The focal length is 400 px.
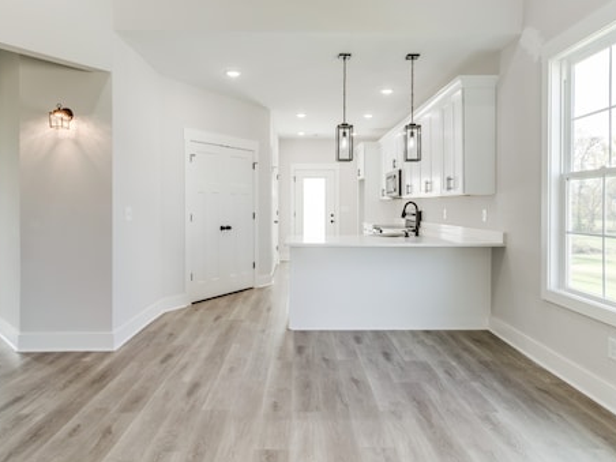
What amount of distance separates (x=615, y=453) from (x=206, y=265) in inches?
165

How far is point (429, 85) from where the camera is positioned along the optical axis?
4.55m

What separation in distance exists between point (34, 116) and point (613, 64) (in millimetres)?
4209

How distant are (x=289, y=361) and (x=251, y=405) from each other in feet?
2.30

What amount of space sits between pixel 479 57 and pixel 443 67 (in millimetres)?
361

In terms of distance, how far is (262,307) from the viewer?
475 cm

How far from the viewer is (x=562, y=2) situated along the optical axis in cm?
274

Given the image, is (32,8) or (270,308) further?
(270,308)

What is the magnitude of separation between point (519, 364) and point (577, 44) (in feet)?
7.57

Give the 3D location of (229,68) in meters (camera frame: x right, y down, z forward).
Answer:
(-0.82, -1.71, 4.07)

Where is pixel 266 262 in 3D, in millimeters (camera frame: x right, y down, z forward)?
(-633, 468, 6052)

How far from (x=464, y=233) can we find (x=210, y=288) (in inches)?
123

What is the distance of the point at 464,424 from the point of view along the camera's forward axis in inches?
87.9

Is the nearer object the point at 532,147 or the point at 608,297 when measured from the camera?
the point at 608,297

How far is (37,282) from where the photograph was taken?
10.9 ft

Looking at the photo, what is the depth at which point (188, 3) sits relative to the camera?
3139mm

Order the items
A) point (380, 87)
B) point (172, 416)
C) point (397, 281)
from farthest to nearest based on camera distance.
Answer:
1. point (380, 87)
2. point (397, 281)
3. point (172, 416)

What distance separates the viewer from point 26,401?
250cm

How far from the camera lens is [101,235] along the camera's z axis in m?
3.34

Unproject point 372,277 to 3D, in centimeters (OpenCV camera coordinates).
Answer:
(63, 45, 389)

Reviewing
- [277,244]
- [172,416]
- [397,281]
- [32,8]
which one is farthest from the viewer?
[277,244]

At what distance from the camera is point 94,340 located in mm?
3367

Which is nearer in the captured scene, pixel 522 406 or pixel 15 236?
pixel 522 406
